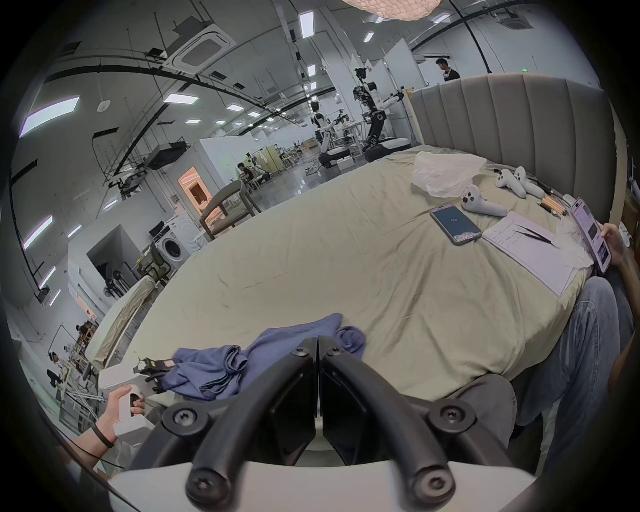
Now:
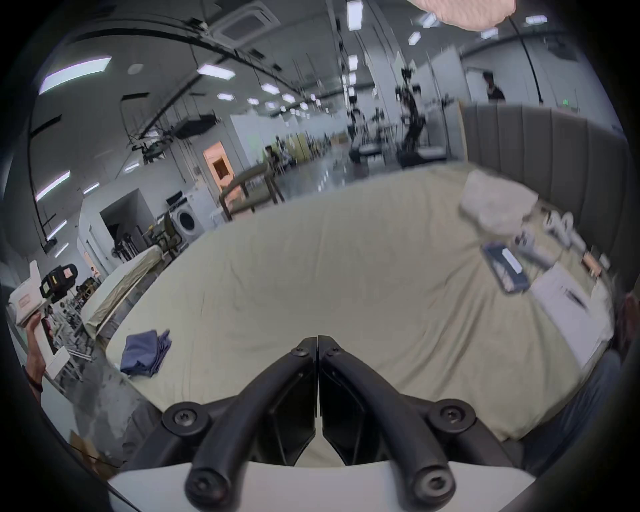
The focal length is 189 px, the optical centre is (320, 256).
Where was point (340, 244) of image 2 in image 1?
[307, 236]
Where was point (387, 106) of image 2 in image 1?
[349, 107]
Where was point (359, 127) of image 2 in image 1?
[325, 132]
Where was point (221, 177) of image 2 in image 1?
[199, 201]
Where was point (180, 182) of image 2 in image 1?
[160, 212]
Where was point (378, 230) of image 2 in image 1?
[339, 219]
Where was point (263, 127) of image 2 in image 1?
[233, 146]
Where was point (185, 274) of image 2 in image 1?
[178, 292]
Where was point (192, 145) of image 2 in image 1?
[166, 174]
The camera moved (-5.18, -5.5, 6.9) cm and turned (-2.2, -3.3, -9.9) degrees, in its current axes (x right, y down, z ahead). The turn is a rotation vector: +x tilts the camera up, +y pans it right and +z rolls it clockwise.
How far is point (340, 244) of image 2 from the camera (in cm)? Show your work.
Same point in image 1: (307, 236)
Lens distortion: small
Without the rotation = (307, 236) rotated by (2.2, 3.3, 9.9) degrees = (322, 228)
Parallax in x = 322 - 340 = -18 px
Pixels from centre = 322 - 320 = 2 px
Depth = (focal length · move right - pixels from centre · move ahead) / parallax = (189 · (-5.18) - 2 · 6.9) / (-18) = (-979.02 - 13.8) / (-18) = -992.82 / (-18) = 55.2 cm
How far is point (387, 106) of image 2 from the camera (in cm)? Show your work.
Same point in image 1: (349, 107)
Lens distortion: too large to triangulate
Depth ≈ 416.5 cm
